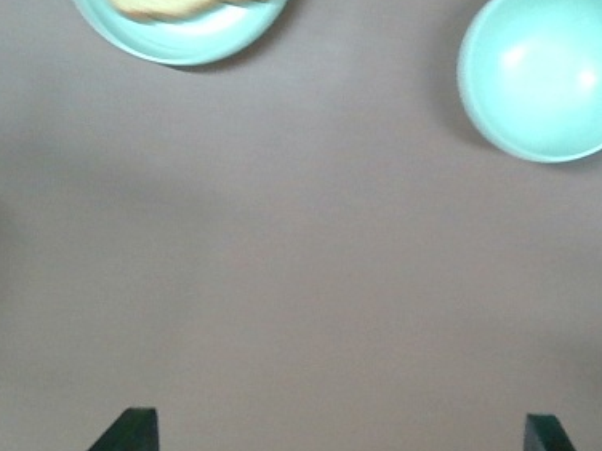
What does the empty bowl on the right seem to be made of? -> It seems to be made of smooth, shiny plastic or glazed ceramic.
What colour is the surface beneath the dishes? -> Greyish brown
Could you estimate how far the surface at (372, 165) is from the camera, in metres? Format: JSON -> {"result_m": 0.525}
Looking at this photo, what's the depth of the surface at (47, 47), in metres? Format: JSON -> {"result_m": 0.582}
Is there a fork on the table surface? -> No, there isn't.
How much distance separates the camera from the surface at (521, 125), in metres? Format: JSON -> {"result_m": 0.471}
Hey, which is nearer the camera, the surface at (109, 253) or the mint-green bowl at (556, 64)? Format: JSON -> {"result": "mint-green bowl at (556, 64)"}
